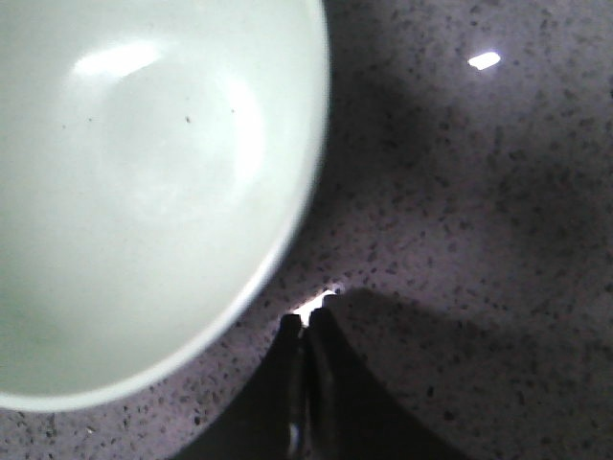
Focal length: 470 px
Could you estimate how far pixel [54, 360] is from the camera? A rough figure will do.
Answer:
11 cm
In this picture, how far from the camera is pixel [33, 355]? A rough figure will do.
Answer:
11 cm
the depth at pixel [30, 159]? A rough figure will do.
Answer:
15 cm
What distance is there between pixel [30, 159] and pixel [493, 54]? A rough figure will do.
Answer:
15 cm
Where along the depth axis is pixel [187, 107], counting from the camera? A rough figure will do.
Answer:
15 cm
Judging from the image, how far is pixel [156, 28] from pixel [187, 107]? A rough figure will do.
Answer:
3 cm
Depth of pixel [493, 54] from the viewer? A rough figure will do.
Answer:
14 cm
